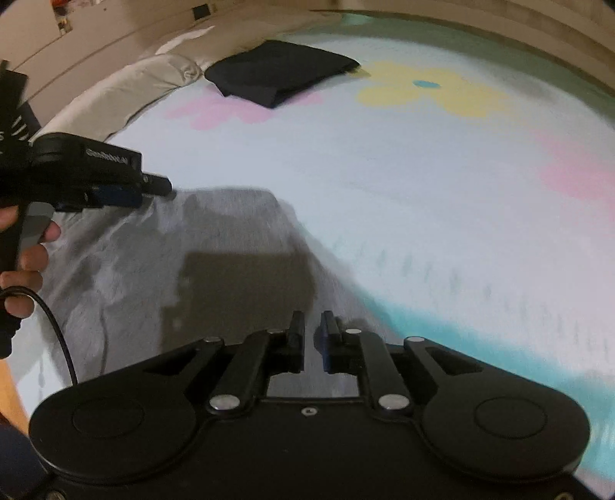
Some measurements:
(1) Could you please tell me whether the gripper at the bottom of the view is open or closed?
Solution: Nearly closed, with a narrow gap
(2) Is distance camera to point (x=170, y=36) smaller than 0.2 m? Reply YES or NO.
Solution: NO.
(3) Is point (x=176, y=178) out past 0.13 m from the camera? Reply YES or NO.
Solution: YES.
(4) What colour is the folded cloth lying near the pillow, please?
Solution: Black or very dark grey
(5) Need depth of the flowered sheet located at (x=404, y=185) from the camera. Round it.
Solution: 0.21 m.
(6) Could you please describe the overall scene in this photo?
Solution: A bed is covered with a pale sheet printed with large flowers, and a crumpled grey cloth lies on it. A folded dark cloth rests farther back near a pillow. A hand holds a black device at the left, and black gripper jaws are at the bottom of the view.
